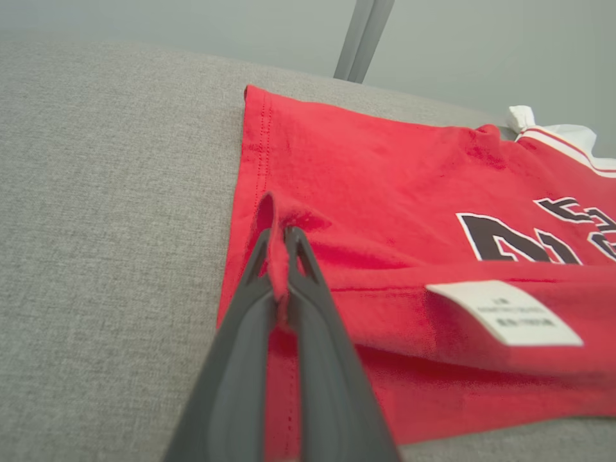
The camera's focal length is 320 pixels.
**Question:** What's the depth to the spot at <375, 123>?
**Answer:** ~0.259 m

**Question:** Less than 0.1 m between the lens and the spot at <14, 144>?
**Answer:** No

**Question:** Let me know the depth of the spot at <83, 158>.
**Answer:** ~0.165 m

**Question:** Please determine how far apart the spot at <356, 145> and the spot at <120, 217> are.
**Answer:** ~0.163 m

**Question:** Where along the depth axis is the spot at <356, 145>, counting from the camera?
**Answer:** ~0.231 m

